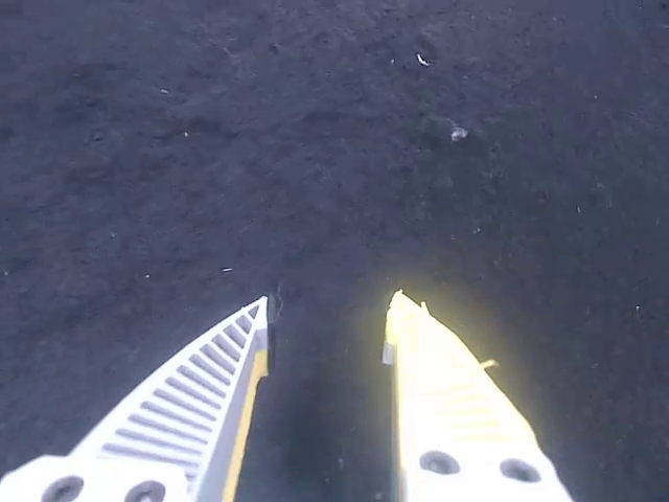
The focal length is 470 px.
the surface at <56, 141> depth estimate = 0.17 metres
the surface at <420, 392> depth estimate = 0.09 metres
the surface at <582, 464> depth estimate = 0.19 metres
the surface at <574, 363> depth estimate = 0.20 metres
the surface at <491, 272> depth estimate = 0.20 metres
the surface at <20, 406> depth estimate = 0.14 metres
